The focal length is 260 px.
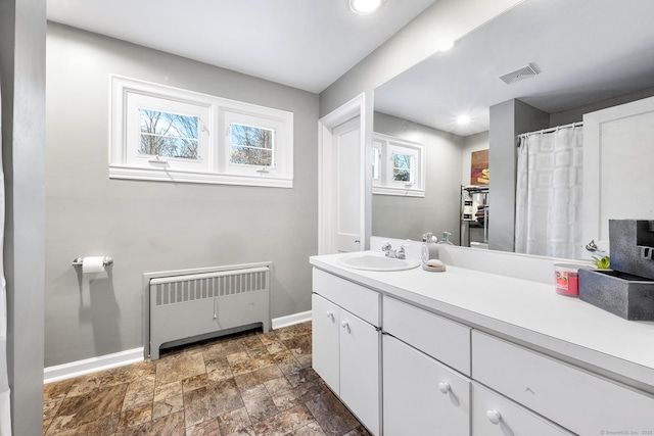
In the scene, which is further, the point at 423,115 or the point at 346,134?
the point at 346,134

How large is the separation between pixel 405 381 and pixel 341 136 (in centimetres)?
224

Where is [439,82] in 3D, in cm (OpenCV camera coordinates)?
(70, -84, 159)

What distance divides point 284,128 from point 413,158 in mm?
1413

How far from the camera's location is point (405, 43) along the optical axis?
178 centimetres

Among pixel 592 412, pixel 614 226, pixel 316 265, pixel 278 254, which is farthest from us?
pixel 278 254

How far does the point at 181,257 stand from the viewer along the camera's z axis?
7.07 ft

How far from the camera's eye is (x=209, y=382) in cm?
173

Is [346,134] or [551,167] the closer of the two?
[551,167]

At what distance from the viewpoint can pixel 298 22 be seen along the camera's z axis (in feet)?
5.79

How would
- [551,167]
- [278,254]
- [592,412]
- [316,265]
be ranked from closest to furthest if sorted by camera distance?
[592,412] < [551,167] < [316,265] < [278,254]

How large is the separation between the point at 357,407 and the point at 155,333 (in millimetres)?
1631

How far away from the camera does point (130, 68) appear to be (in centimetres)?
197

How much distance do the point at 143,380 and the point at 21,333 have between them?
4.61 feet

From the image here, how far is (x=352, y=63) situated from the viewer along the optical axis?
2.22 meters

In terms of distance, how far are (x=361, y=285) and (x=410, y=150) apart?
105 centimetres

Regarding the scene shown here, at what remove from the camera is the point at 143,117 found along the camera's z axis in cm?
204

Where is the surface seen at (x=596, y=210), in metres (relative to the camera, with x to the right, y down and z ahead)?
(1.05, -0.03, 1.01)

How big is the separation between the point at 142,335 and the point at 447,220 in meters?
2.42

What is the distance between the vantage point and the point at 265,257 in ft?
8.28

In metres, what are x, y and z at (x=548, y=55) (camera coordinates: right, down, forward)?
(0.97, -0.71, 1.13)

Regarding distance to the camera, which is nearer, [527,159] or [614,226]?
[614,226]

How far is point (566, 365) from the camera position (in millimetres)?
627
